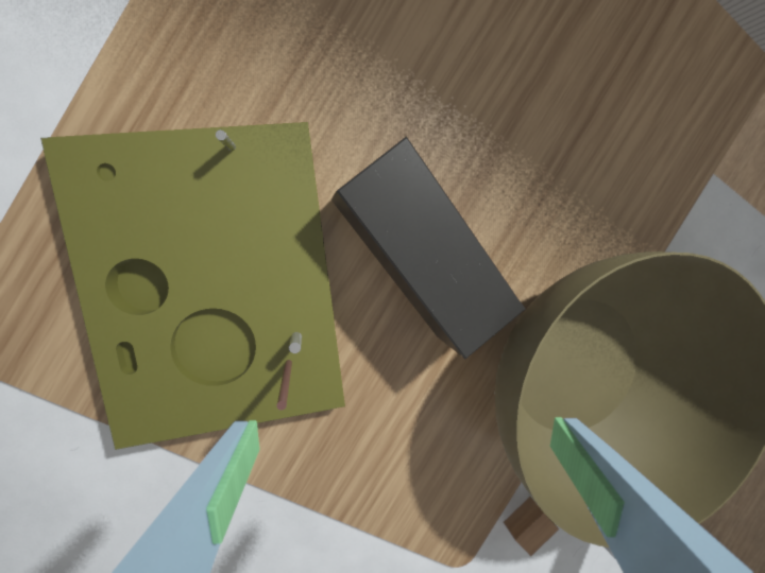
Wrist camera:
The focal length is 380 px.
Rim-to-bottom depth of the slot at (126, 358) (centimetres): 0.8 centimetres
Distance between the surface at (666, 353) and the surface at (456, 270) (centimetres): 22.8 centimetres
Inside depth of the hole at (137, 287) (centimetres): 1.6 centimetres
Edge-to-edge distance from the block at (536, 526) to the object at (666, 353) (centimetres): 3.8 centimetres
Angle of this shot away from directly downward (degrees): 13 deg
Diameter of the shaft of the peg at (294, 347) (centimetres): 0.7 centimetres
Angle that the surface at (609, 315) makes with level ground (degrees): 0 deg
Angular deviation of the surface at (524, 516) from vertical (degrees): 0 deg
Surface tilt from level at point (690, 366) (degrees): 55 deg
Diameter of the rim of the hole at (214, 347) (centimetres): 5.4 centimetres
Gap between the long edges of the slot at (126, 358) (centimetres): 1.0 centimetres
